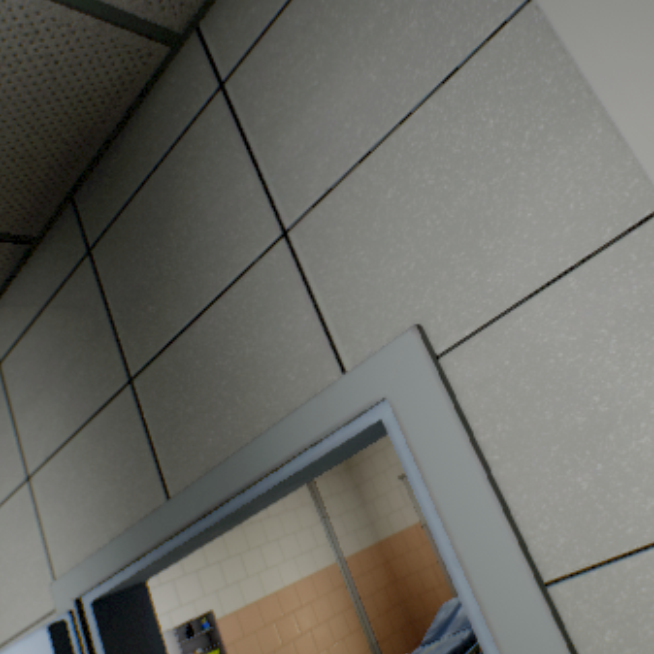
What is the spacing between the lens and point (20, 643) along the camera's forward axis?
239cm

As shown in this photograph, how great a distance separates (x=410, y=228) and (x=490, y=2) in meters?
0.47

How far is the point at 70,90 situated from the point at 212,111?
1.36 feet

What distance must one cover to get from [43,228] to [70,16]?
911 millimetres

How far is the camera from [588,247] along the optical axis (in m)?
1.05

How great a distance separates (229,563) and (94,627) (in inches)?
178

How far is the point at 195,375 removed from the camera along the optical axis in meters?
1.88

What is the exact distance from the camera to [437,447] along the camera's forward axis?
126cm

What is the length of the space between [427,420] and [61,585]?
1722mm

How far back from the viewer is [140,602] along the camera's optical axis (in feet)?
7.82

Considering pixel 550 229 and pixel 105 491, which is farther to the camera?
pixel 105 491

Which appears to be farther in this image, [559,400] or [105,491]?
[105,491]

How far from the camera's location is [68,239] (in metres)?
2.37

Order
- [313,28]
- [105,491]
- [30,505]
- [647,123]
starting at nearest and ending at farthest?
[647,123] < [313,28] < [105,491] < [30,505]

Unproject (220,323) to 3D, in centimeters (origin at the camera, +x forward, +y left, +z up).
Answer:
(179, 27, 1)

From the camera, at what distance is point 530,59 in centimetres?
112

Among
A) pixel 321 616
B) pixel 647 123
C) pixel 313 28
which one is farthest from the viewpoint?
pixel 321 616

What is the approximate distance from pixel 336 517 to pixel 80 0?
6854 mm

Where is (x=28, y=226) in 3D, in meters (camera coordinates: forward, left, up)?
(2.38, 1.00, 0.35)

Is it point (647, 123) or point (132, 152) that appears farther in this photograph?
point (132, 152)

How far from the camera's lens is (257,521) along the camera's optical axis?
23.1 feet

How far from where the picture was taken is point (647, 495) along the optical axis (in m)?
0.99

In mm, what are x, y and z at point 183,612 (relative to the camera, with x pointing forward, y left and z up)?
(6065, 1240, -2613)
